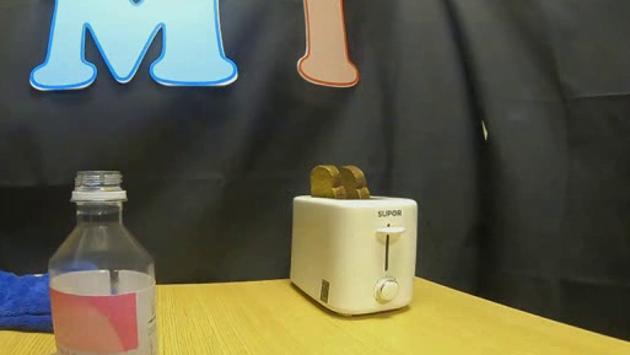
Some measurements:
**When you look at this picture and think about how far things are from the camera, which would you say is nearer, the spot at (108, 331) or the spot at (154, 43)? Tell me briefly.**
The spot at (108, 331), I think.

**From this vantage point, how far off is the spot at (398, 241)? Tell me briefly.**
The depth is 464 millimeters.

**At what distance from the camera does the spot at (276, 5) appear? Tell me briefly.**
It's 705 millimeters away.

